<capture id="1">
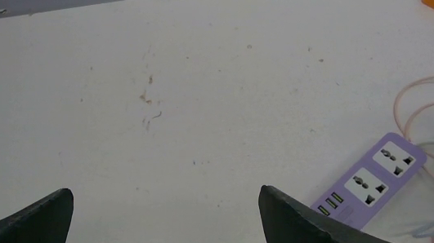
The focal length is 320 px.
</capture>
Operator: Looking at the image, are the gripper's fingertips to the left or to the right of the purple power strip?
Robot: left
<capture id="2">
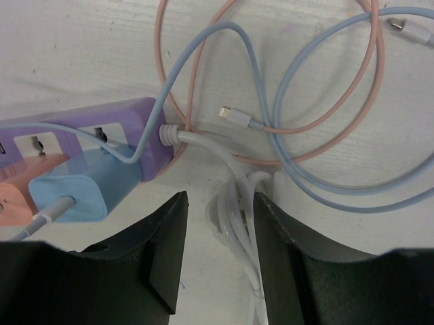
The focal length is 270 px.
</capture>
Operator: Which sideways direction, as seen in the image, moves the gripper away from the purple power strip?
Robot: right
